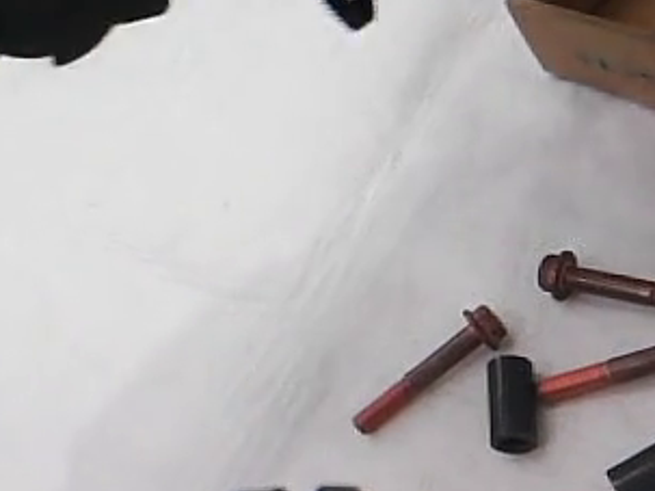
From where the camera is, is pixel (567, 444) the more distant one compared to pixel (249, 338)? No
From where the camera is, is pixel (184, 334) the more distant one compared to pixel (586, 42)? Yes
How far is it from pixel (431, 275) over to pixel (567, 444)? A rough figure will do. 10 cm
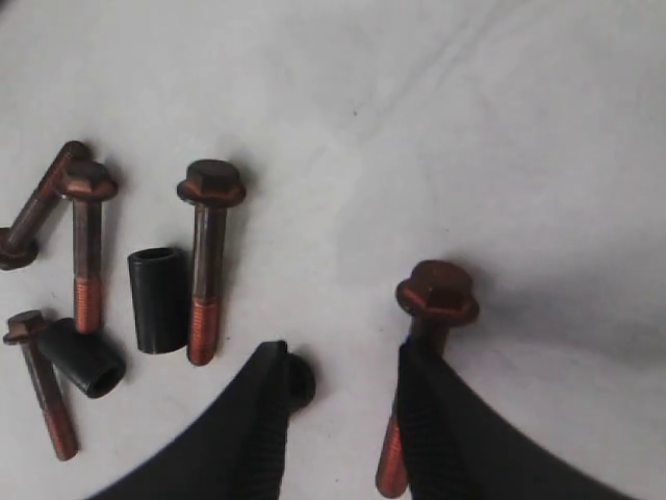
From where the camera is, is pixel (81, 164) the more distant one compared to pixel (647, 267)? Yes
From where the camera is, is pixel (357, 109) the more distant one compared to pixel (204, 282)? No
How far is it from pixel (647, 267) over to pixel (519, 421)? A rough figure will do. 5 cm
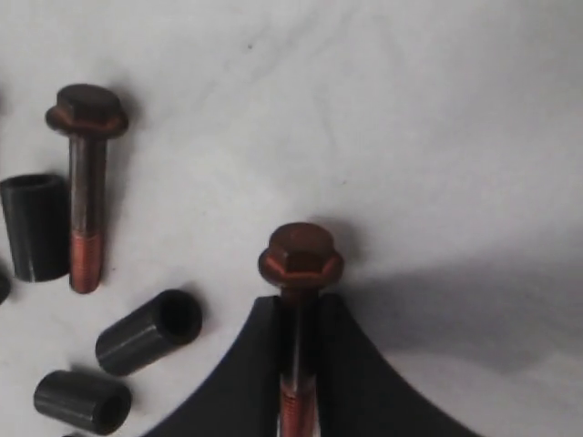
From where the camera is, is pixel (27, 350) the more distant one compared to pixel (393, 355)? Yes
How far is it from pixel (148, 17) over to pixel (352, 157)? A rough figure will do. 6 cm
